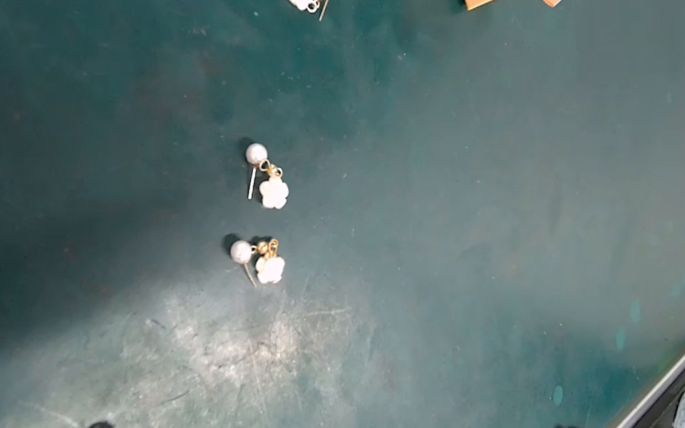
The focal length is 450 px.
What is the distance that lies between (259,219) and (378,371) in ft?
0.29

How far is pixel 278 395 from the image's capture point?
0.578ft

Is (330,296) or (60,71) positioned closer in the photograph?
(60,71)

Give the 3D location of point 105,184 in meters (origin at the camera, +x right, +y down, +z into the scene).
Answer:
(-0.074, -0.009, 0.139)

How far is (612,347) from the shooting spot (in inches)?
12.99

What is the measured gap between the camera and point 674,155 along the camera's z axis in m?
0.38

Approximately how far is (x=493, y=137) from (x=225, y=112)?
0.15m

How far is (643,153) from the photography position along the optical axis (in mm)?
348

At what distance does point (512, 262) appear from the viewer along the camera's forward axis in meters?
0.26

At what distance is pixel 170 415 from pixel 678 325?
1.411 feet

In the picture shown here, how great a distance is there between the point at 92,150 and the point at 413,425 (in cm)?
17.9

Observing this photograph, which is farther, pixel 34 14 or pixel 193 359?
pixel 193 359

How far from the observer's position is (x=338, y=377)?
0.19 m

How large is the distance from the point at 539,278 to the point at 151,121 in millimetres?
232

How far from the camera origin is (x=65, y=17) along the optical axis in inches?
5.17

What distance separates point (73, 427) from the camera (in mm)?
137

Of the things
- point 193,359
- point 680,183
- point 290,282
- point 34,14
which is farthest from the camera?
point 680,183

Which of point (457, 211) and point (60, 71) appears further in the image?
point (457, 211)

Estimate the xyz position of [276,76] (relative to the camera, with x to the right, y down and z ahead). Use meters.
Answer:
(-0.025, -0.050, 0.171)

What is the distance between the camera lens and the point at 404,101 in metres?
0.21

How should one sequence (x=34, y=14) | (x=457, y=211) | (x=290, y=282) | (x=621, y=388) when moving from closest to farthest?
(x=34, y=14)
(x=290, y=282)
(x=457, y=211)
(x=621, y=388)

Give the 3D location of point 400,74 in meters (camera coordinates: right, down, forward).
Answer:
(0.027, -0.061, 0.206)

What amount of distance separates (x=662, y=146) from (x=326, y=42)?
1.071 feet
